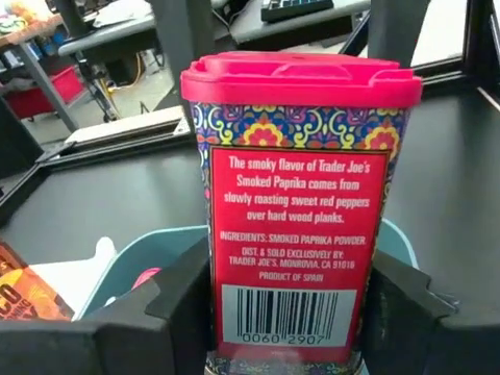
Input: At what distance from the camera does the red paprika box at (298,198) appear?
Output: In this image, the depth of the red paprika box at (298,198) is roughly 0.067 meters.
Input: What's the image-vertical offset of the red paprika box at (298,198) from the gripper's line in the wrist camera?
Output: The end-effector-frame vertical offset from the gripper line to the red paprika box at (298,198) comes out to 0.031 meters up.
